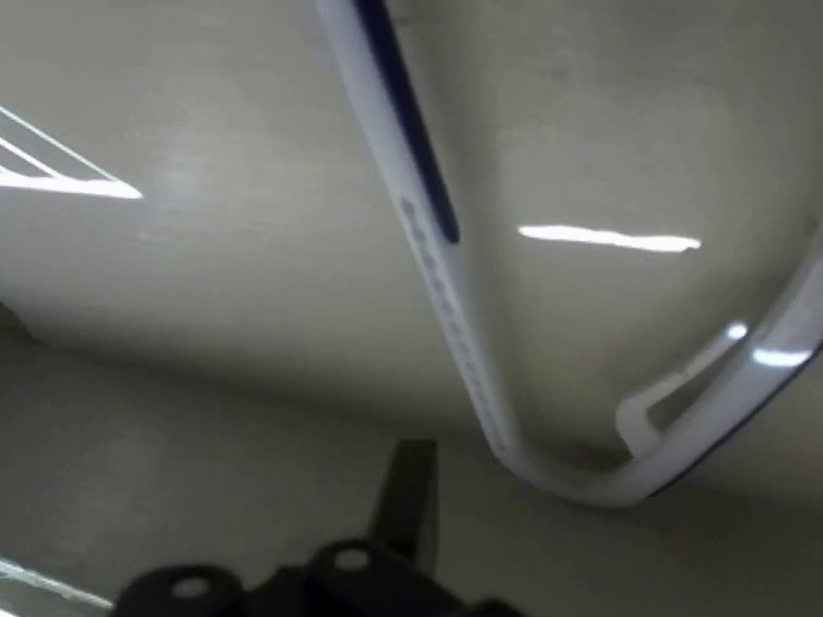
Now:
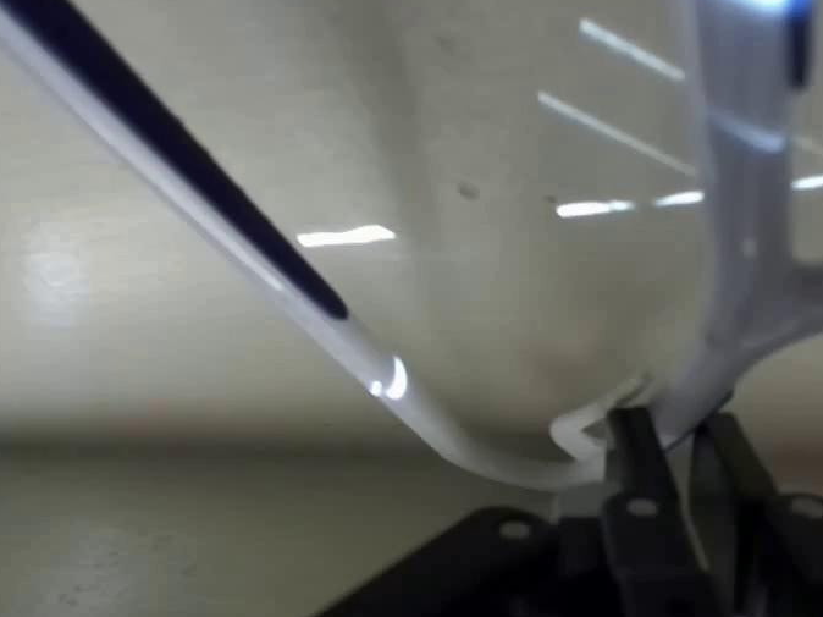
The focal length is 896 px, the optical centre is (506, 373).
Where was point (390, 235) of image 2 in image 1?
[690, 248]
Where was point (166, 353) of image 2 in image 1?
[351, 312]
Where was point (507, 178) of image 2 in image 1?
out of view
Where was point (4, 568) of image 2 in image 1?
[104, 491]
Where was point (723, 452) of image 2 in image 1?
on the gripper
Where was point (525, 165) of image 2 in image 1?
out of view
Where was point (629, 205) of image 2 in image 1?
out of view
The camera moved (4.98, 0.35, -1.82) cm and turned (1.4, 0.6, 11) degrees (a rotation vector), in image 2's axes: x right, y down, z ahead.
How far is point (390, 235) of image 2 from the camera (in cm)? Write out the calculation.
Same point in image 1: (690, 248)
Lens distortion: small
Corrected for the turn = (690, 248) rotated by (-1.4, -0.6, -11) degrees = (655, 239)
Disparity in x = 655 - 390 = 265 px
Pixels from centre = 655 - 506 = 149 px
Depth = (focal length * move right - pixels from centre * move ahead) / disparity = (896 * 4.98 - 149 * (-1.82)) / 265 = (4462.08 - (-271.18)) / 265 = 4733.26 / 265 = 17.9 cm
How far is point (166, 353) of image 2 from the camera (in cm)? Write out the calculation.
Same point in image 1: (351, 312)
Lens distortion: small
Corrected for the turn = (351, 312) rotated by (-1.4, -0.6, -11) degrees = (335, 365)
Disparity in x = 335 - 166 = 169 px
Pixels from centre = 335 - 506 = -171 px
Depth = (focal length * move right - pixels from centre * move ahead) / disparity = (896 * 4.98 - (-171) * (-1.82)) / 169 = (4462.08 - 311.22) / 169 = 4150.86 / 169 = 24.6 cm
